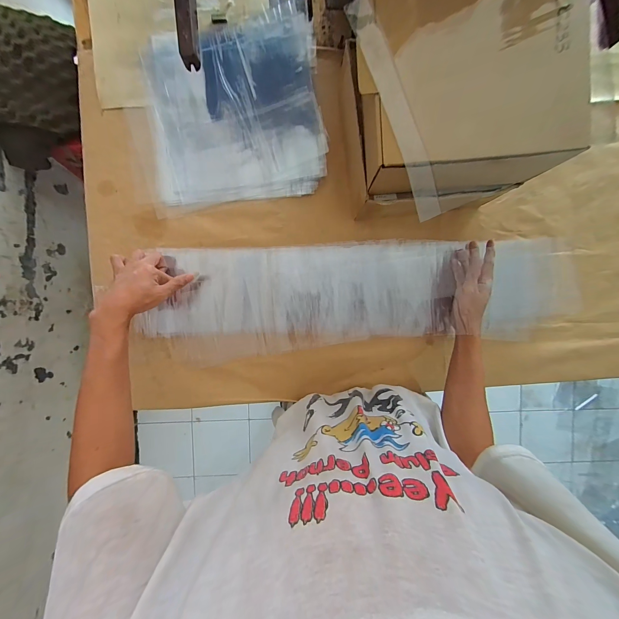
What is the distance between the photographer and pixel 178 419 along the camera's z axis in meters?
1.381

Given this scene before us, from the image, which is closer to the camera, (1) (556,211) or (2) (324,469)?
(2) (324,469)

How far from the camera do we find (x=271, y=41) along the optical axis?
484 mm

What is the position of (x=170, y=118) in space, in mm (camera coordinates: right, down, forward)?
(-253, -347, 487)

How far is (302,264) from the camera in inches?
19.99

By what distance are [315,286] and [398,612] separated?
427 mm

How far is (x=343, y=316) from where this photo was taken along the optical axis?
52.0 cm

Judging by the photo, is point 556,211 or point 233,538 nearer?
point 233,538

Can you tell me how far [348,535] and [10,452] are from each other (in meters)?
1.147

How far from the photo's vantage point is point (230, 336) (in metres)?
0.519

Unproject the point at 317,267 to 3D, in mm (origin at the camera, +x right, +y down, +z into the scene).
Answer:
(15, -80, 511)

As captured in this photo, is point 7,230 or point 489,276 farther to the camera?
point 7,230

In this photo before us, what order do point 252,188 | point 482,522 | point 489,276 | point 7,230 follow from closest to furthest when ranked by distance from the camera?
point 482,522 → point 489,276 → point 252,188 → point 7,230

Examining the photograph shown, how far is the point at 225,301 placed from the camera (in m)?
0.508

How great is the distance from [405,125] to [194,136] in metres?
0.380

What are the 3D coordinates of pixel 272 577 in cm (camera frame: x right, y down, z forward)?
(-2.6, 18.7, 18.7)

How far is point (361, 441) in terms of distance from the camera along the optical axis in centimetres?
29.2

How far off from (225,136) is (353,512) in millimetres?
592

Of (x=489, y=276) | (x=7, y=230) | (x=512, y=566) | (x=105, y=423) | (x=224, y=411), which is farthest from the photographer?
(x=224, y=411)

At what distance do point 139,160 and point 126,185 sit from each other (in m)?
0.051

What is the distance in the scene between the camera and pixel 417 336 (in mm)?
522

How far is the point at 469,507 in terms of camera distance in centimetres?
21.1

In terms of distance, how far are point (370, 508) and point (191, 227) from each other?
510 millimetres
